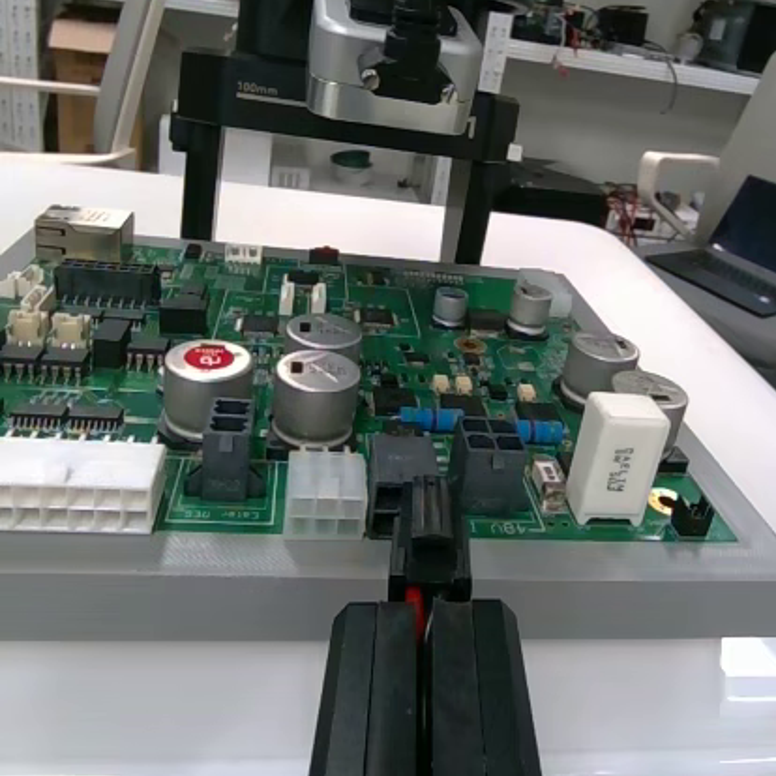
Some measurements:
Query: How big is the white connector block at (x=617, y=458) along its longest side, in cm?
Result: about 2.5 centimetres
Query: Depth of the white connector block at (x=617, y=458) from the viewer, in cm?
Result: about 14.3 centimetres
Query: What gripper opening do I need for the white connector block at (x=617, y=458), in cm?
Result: about 1.6 centimetres
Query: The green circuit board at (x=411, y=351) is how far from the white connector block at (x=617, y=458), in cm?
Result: about 8.3 centimetres
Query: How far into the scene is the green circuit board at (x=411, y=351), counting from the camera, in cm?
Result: about 21.3 centimetres
